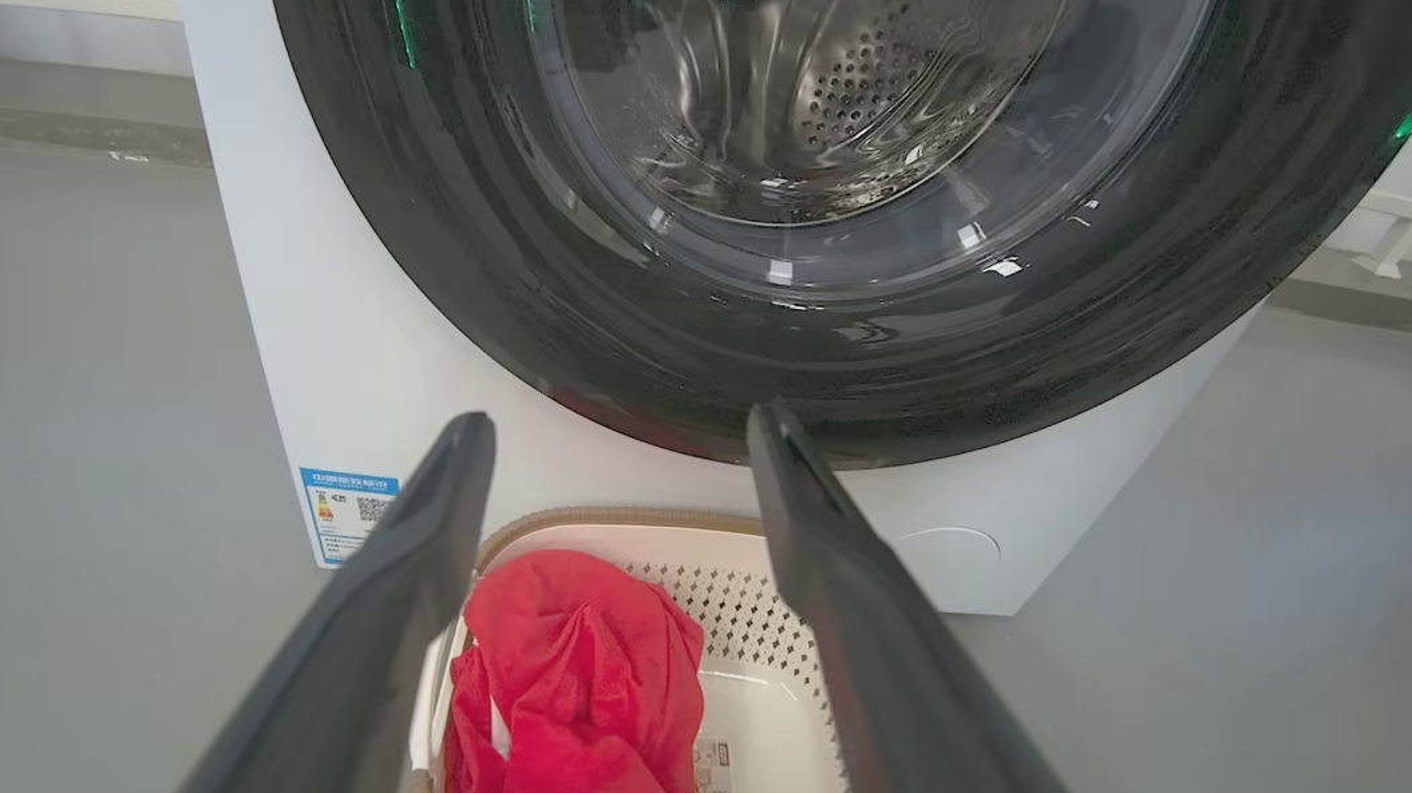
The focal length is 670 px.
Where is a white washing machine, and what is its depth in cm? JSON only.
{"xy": [871, 131], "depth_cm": 33.9}
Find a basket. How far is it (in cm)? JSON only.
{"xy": [692, 552], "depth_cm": 44.6}
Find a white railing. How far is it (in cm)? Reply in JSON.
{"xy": [127, 8], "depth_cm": 96.1}
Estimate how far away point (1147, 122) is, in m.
0.29
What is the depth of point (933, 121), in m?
0.34
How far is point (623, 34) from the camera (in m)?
0.30
